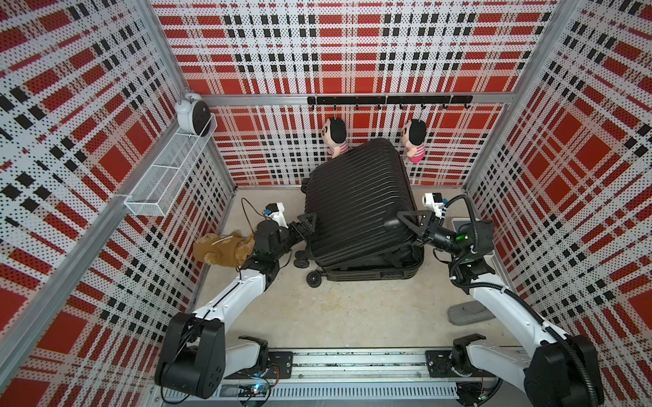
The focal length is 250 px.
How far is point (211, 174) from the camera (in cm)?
110.2
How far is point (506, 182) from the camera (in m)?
0.999
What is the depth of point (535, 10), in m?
0.735
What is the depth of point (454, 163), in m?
1.188
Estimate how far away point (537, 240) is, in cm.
84.7
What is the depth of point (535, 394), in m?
0.433
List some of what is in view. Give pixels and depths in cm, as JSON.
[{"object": "hanging doll pink shorts", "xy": [413, 132], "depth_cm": 97.3}, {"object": "white alarm clock", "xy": [194, 116], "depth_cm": 80.8}, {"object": "white wire mesh shelf", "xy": [158, 190], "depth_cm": 70.4}, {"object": "aluminium base rail", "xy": [308, 378], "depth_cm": 73.9}]
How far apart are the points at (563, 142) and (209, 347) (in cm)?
103.7
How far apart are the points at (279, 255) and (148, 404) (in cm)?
55.5
